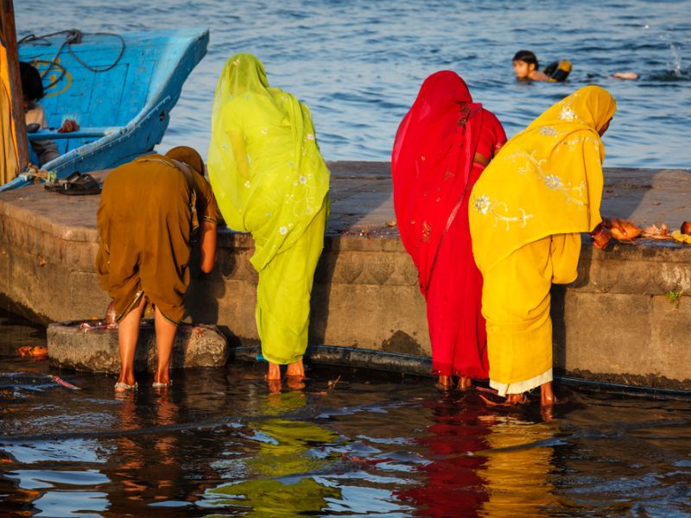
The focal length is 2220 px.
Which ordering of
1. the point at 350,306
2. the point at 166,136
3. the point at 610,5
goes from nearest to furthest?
the point at 350,306 < the point at 166,136 < the point at 610,5

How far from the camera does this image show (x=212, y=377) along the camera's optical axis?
12.7 metres

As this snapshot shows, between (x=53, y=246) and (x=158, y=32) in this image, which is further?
(x=158, y=32)

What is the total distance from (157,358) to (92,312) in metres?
1.41

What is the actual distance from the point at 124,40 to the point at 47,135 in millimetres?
5052

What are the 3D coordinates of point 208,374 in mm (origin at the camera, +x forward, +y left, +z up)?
(12844, 793, -668)

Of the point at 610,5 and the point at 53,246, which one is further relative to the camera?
the point at 610,5

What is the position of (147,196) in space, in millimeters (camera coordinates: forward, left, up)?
(11422, 1021, 323)

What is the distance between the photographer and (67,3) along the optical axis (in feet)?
189

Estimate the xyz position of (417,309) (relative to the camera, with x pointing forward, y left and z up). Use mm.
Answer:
(12680, -412, -289)

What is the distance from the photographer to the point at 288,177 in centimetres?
1170

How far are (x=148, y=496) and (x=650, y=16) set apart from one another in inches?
1889

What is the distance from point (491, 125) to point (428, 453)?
85.7 inches

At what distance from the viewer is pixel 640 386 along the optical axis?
11922mm

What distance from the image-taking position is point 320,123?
3494 cm

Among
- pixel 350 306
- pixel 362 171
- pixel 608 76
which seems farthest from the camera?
pixel 608 76

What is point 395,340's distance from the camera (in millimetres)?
12883

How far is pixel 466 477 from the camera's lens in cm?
944

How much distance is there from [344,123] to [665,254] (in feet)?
77.8

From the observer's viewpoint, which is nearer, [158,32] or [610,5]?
[158,32]

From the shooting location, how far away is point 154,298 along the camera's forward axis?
463 inches

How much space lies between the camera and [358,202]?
48.6ft

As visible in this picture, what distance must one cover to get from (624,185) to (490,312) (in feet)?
15.1
